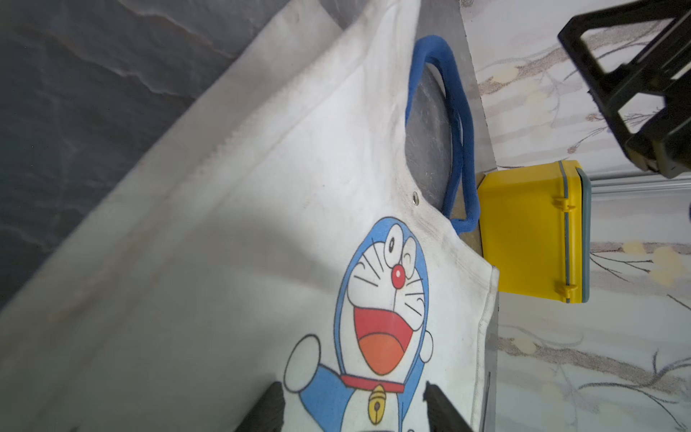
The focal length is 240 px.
**Question:** Estimate the true distance between pixel (233, 66) and pixel (330, 245). (Unit: centimeters) Return JSON.
**Answer:** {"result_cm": 7.6}

**Question:** In terms of distance from the camera, does pixel (360, 81) exceed pixel (233, 66)? Return JSON.
**Answer:** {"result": true}

**Question:** camera to pixel (425, 247) distance pls
(Unit: centimeters) Return JSON.
**Answer:** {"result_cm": 19.3}

**Question:** How far away from the viewer does pixel (387, 171) sit? (Unit: centimeters) Return JSON.
**Answer:** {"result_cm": 14.8}

**Question:** From where this photo was taken, how far away is pixel (151, 104)? (Unit: centimeters) Return JSON.
**Answer:** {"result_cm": 6.8}

